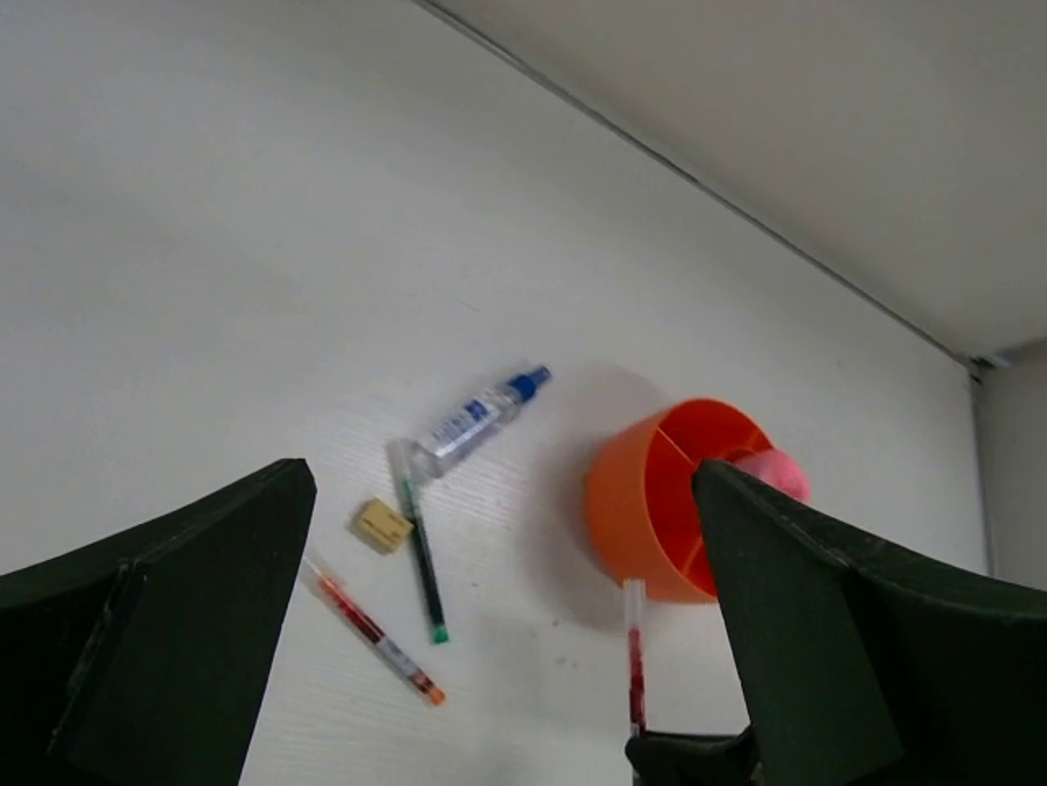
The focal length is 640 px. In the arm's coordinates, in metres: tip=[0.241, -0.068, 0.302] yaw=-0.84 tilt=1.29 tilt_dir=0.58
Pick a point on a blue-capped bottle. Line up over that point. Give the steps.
Blue-capped bottle: at (496, 405)
Going straight down, the gripper lands at: (300, 578)
Offset right in the image ≈ 0.129 m
Offset up in the image ≈ 0.135 m
Image right, in the arm's axes = (cos(yaw), sin(yaw)) = (cos(-0.84), sin(-0.84)) = (0.667, -0.745)
Image up, in the arm's axes = (-sin(yaw), cos(yaw)) = (0.745, 0.667)
Move = offset right · image right + offset up · image up = 0.129 · (0.667, -0.745) + 0.135 · (0.745, 0.667) = (0.187, -0.006) m
Target = tip + move = (0.241, -0.068) + (0.187, -0.006) = (0.428, -0.074) m
Length of the move = √(0.187² + (-0.006)²) = 0.187 m
Lined up before the move (within 0.02 m)? 0.187 ≥ 0.02, so no
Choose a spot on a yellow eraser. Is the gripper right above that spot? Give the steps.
Yellow eraser: at (380, 524)
Going straight down, the gripper lands at: (300, 578)
Offset right in the image ≈ 0.044 m
Offset up in the image ≈ 0.036 m
Image right, in the arm's axes = (cos(yaw), sin(yaw)) = (cos(-0.84), sin(-0.84)) = (0.667, -0.745)
Image up, in the arm's axes = (-sin(yaw), cos(yaw)) = (0.745, 0.667)
Move = offset right · image right + offset up · image up = 0.044 · (0.667, -0.745) + 0.036 · (0.745, 0.667) = (0.056, -0.009) m
Target = tip + move = (0.241, -0.068) + (0.056, -0.009) = (0.297, -0.077) m
Length of the move = √(0.056² + (-0.009)²) = 0.057 m
Lined up (within 0.02 m)? 0.057 ≥ 0.02, so no
